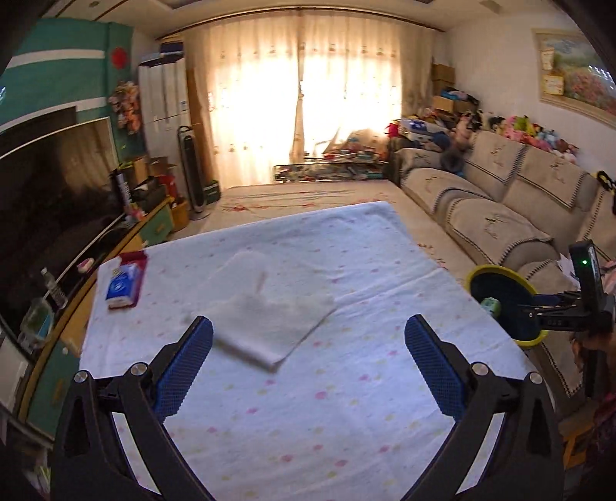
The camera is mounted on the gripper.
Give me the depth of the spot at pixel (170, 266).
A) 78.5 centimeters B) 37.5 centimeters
B) 37.5 centimeters
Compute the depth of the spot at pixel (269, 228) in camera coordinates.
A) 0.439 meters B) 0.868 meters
A) 0.439 meters
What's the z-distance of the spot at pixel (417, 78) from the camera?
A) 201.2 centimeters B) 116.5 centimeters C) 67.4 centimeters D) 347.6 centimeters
A) 201.2 centimeters
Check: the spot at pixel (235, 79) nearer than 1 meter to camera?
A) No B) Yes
A) No
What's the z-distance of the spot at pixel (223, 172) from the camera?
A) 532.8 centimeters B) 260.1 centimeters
B) 260.1 centimeters
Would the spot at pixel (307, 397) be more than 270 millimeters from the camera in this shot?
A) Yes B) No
B) No
